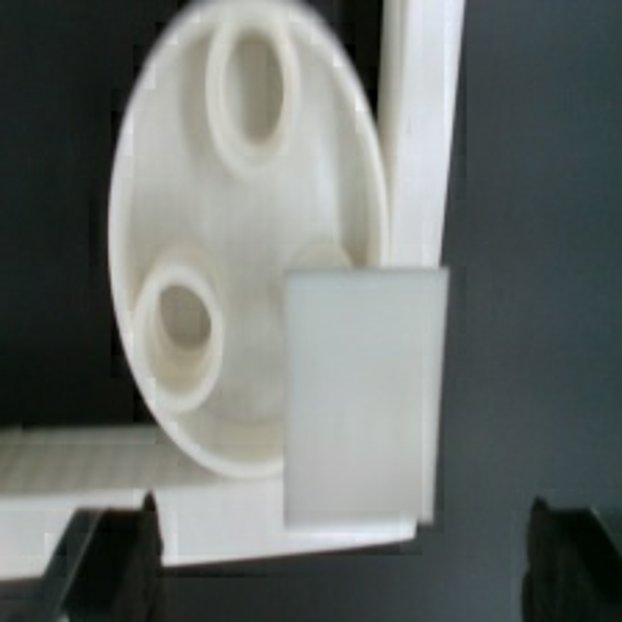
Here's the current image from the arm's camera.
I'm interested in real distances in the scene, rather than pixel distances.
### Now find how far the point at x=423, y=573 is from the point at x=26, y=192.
21.1 centimetres.

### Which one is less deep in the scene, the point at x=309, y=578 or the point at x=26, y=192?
The point at x=26, y=192.

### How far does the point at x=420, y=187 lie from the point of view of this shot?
16.4 centimetres.

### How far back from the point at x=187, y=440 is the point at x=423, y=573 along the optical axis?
6.6 centimetres.

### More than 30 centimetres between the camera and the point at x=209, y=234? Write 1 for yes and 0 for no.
0

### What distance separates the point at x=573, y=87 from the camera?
19.7 centimetres.

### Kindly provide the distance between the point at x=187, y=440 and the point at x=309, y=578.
8.9 centimetres.

